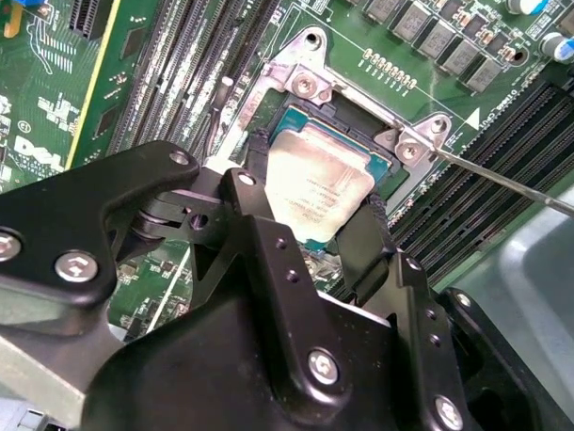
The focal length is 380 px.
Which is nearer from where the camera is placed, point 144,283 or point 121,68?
point 121,68

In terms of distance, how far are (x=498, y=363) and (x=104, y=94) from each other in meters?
0.13

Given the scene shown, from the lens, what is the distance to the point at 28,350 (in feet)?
0.18

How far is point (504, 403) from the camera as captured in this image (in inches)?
3.44

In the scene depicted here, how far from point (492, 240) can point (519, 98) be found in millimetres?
63

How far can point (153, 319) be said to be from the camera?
212 millimetres

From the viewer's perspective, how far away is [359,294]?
0.13 m

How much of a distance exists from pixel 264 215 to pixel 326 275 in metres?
0.09

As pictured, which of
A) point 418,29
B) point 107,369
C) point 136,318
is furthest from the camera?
point 136,318

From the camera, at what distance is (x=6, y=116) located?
14.6cm

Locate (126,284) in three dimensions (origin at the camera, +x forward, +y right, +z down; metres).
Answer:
(0.197, -0.086, 0.037)

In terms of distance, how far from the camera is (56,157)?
0.16m

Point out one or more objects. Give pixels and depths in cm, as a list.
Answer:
- cpu (320, 187): 14.6 cm

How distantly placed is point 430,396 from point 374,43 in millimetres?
107

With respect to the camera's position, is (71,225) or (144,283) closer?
(71,225)

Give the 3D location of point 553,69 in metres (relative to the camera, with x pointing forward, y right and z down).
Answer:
(0.123, 0.089, -0.049)

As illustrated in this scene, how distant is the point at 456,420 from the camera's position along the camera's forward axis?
0.221ft

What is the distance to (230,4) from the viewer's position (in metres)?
0.12
